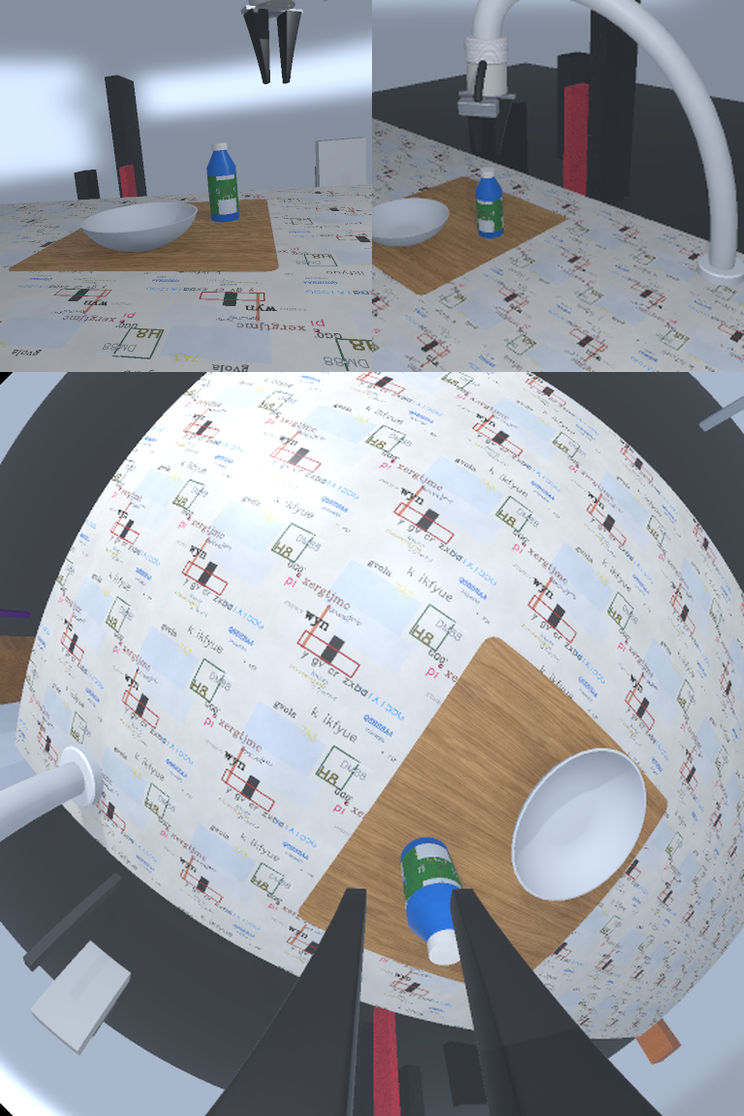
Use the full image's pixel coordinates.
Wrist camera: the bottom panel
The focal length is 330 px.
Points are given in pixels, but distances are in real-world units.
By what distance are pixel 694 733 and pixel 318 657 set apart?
0.53 m

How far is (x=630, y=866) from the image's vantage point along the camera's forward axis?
36.2 centimetres

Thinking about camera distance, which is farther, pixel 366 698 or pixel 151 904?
pixel 151 904

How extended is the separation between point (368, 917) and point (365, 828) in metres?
0.13

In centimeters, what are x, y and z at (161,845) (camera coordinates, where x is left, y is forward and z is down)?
(28.4, 36.6, 13.5)

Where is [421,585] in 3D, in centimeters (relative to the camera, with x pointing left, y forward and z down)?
(-4.9, 29.9, -15.7)

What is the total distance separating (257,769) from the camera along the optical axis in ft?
1.12

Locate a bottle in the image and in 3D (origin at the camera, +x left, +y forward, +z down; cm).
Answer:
[430,896], at (-4.8, 25.0, 12.7)

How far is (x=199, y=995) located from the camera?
59.65 inches

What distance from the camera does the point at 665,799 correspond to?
34.0cm

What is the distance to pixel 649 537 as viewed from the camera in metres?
0.27

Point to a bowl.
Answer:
(579, 824)

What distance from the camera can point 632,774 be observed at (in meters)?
0.29

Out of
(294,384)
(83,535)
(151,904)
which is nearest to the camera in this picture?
(294,384)

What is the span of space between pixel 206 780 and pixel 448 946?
0.995ft

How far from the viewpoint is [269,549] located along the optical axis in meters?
0.29

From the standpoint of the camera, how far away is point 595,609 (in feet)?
0.97

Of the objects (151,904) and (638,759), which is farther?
(151,904)

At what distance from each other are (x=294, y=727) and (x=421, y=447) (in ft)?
1.16
